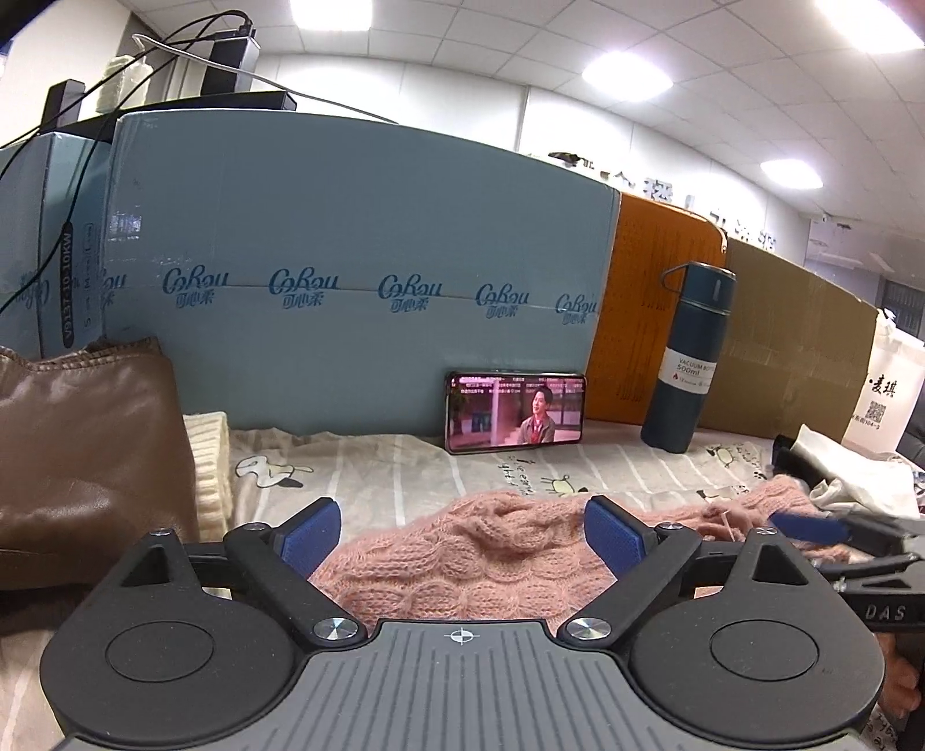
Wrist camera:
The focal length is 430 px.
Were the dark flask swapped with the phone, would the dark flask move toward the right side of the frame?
no
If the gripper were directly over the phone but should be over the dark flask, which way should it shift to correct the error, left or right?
right
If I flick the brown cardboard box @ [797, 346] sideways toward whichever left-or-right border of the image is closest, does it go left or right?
right
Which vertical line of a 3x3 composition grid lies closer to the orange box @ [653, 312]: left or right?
right
